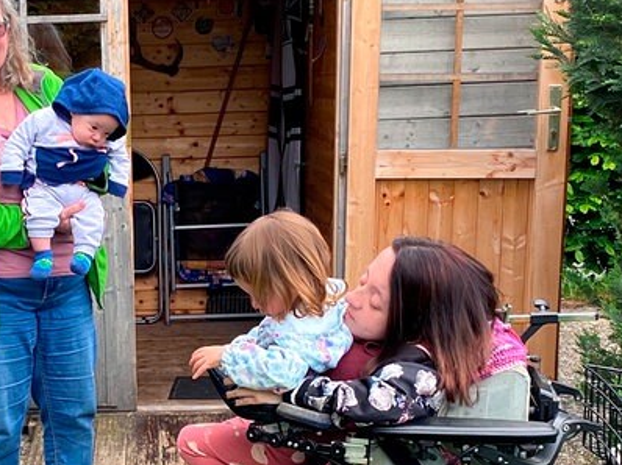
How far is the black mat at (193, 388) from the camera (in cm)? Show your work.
Opposite edges: (168, 395), (219, 395)
Physical span: about 22.6 cm
Span in pixels = 219 - 168 = 51 px
Focal length: about 860 px
Distance = focal length * physical span / span in pixels = 860 * 22.6 / 51 = 381.1 cm
